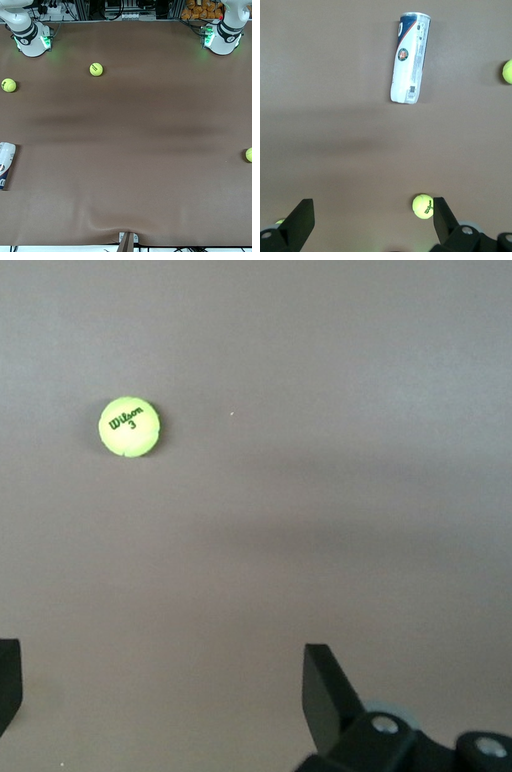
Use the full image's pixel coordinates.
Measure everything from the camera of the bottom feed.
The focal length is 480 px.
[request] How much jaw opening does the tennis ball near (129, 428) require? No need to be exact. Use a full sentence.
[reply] The true width of the tennis ball near (129, 428) is 7 cm.
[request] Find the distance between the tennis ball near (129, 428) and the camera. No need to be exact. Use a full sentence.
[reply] The estimated depth of the tennis ball near (129, 428) from the camera is 53 cm.
